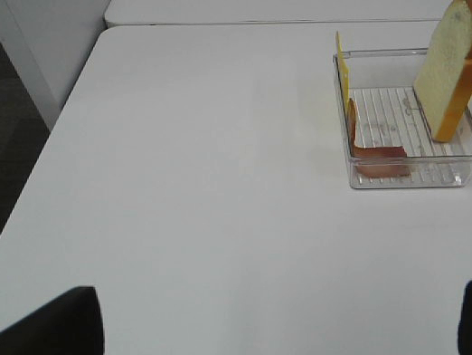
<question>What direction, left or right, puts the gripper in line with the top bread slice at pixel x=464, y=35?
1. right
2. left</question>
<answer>1</answer>
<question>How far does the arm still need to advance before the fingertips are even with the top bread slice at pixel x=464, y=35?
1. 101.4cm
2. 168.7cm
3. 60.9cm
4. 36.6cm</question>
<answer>4</answer>
